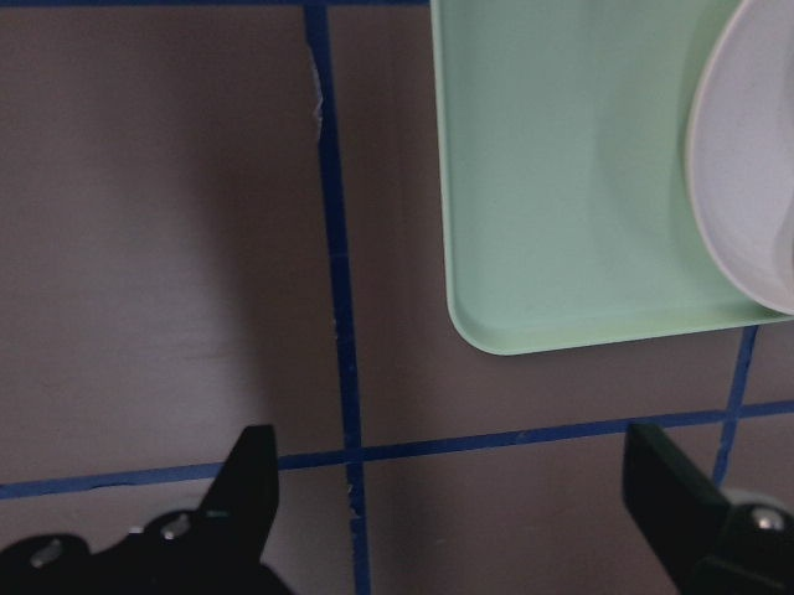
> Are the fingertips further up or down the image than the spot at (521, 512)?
up
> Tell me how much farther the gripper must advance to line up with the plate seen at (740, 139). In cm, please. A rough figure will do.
16 centimetres
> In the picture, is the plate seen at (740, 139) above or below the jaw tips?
above
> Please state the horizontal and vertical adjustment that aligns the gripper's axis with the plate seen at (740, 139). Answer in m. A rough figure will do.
0.15 metres to the right and 0.09 metres up
